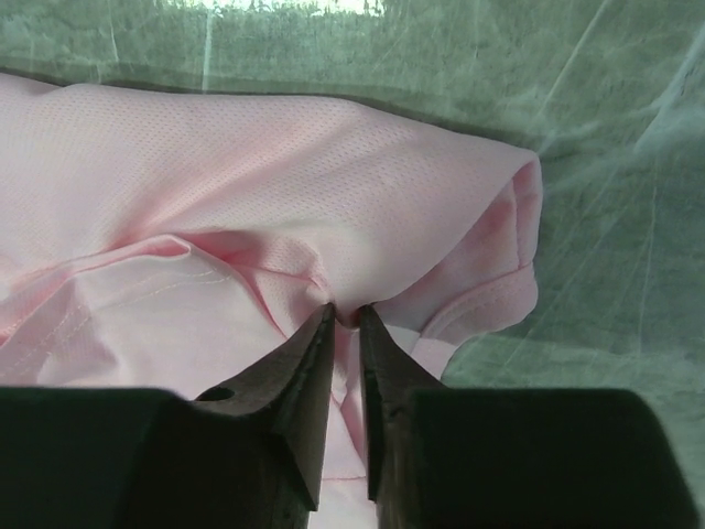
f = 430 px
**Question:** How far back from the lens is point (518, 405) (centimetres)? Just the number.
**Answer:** 3.3

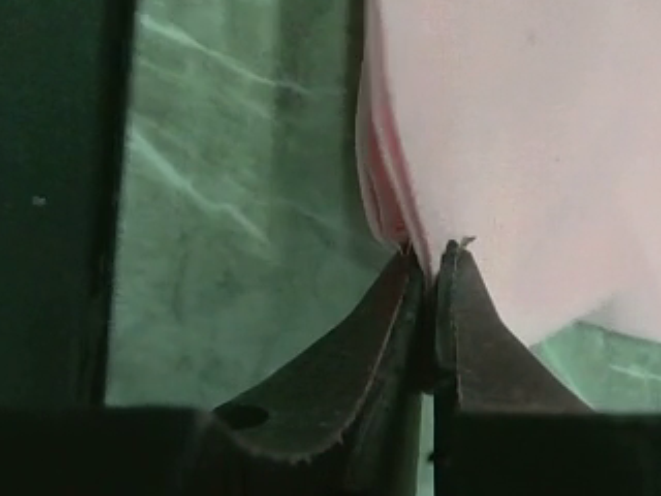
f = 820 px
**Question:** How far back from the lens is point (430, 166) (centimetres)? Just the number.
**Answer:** 16.3

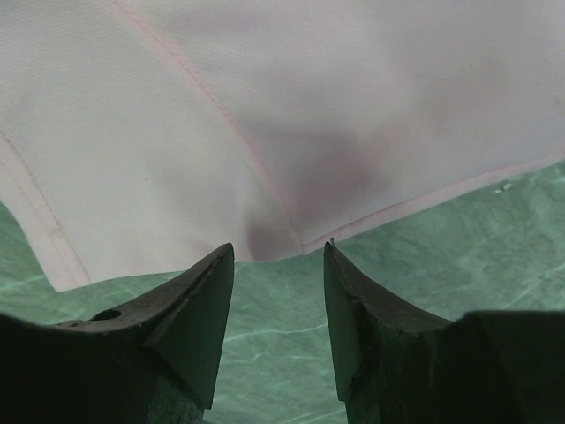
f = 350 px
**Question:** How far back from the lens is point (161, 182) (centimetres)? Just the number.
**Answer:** 15.9

